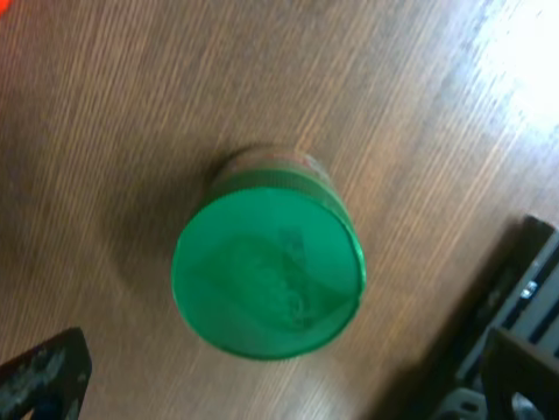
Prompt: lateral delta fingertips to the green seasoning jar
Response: Around 0.007 m to the left.

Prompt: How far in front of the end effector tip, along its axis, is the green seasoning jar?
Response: About 0.033 m.

